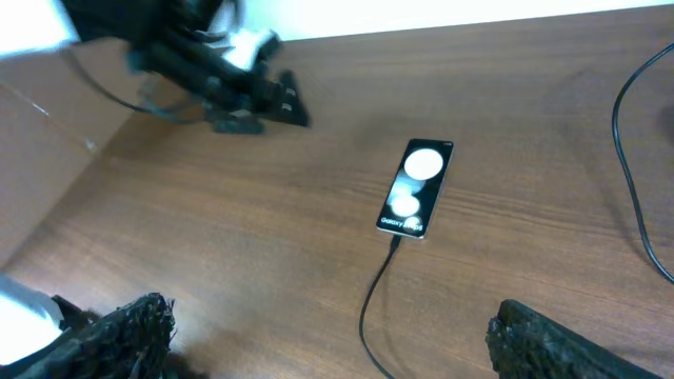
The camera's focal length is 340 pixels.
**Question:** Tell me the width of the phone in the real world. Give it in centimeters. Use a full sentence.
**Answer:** Width-wise, the phone comes in at 7.1 cm.

